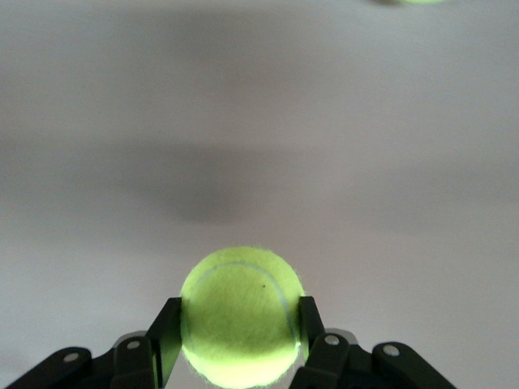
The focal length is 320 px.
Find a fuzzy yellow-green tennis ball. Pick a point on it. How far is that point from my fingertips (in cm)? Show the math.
Where the fingertips would meet: pixel (240, 309), depth ≈ 16.4 cm
Fuzzy yellow-green tennis ball: pixel (240, 295), depth ≈ 13.6 cm
Forward = object depth − fingertip depth = 13.6 − 16.4 = -2.8 cm
Right of the fingertips ≈ 0.2 cm
Down from the fingertips ≈ -1.7 cm
Total distance = √(forward² + right² + down²) = √((-2.8)² + 0.2² + (-1.7)²) = 3.3 cm
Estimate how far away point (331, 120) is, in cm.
26.6
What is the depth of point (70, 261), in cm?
38.6
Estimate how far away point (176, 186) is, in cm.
31.6
